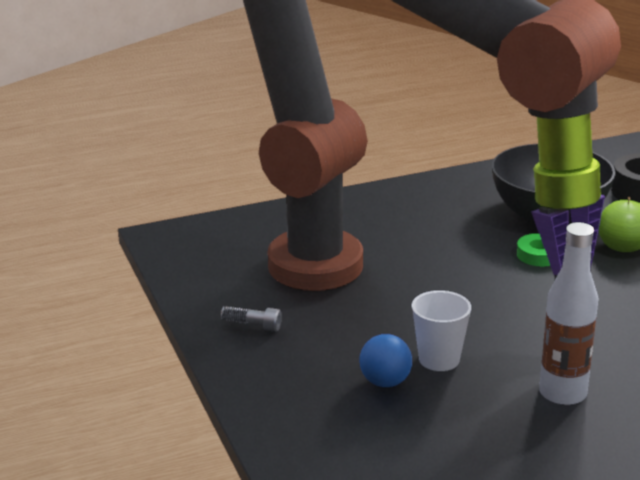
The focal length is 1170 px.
[request] Depth comparison between the point at <99, 309> and the point at <552, 303>: which is farther?
[A] the point at <99, 309>
[B] the point at <552, 303>
[reply] A
[request] What's the depth of the bolt at <254, 317> in this frame?
[A] 0.47 meters
[B] 0.87 meters
[C] 1.61 meters
[reply] C
[request] Along the viewing direction, how far away is the ball at <385, 360>?
[A] 0.98 meters
[B] 0.67 meters
[C] 2.15 meters
[D] 1.46 meters
[reply] D
